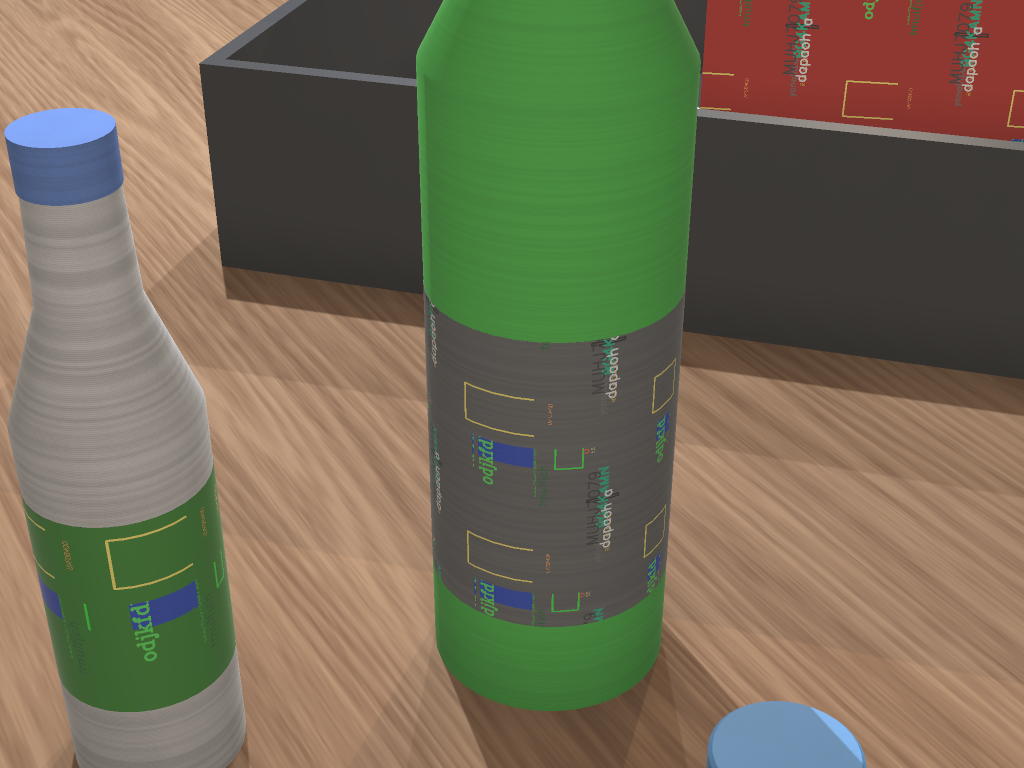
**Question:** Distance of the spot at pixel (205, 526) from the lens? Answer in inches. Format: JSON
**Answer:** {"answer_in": 18.6}

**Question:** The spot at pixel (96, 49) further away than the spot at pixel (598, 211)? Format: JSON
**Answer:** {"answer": true}

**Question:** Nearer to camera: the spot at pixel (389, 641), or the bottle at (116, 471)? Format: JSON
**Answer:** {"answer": "bottle at (116, 471)"}

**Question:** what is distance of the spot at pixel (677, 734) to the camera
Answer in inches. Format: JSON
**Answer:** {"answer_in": 21.0}

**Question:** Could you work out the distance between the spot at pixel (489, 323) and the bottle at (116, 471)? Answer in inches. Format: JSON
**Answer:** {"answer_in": 4.8}

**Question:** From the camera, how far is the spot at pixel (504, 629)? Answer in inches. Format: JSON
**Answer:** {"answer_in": 20.8}

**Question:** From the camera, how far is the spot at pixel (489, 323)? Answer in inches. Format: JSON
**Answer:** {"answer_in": 18.4}

